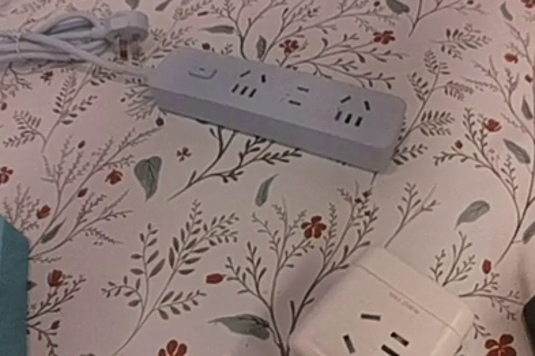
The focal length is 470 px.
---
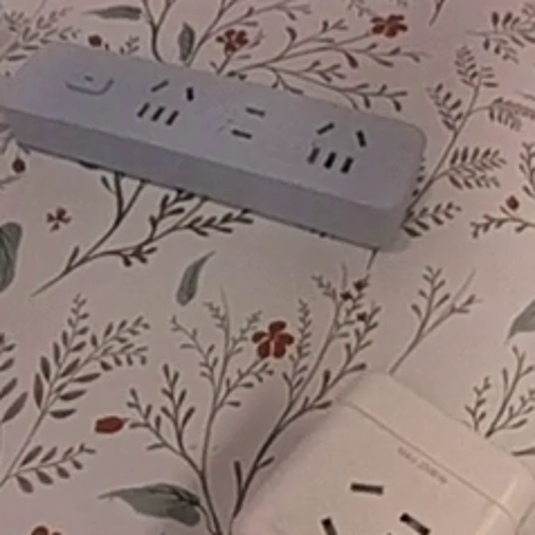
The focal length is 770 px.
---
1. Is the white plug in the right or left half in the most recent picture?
right
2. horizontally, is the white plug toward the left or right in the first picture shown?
right
